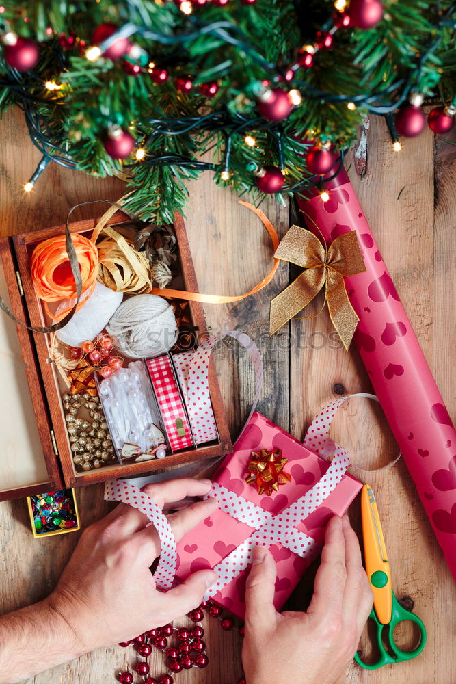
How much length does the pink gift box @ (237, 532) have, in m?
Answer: 0.161 metres
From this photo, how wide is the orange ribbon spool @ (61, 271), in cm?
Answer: 6.3 centimetres
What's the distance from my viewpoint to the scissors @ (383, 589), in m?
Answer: 0.644 metres
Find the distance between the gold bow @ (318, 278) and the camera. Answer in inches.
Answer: 24.8 inches
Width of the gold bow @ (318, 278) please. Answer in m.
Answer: 0.082 metres
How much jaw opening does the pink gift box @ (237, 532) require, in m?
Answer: 0.115 metres
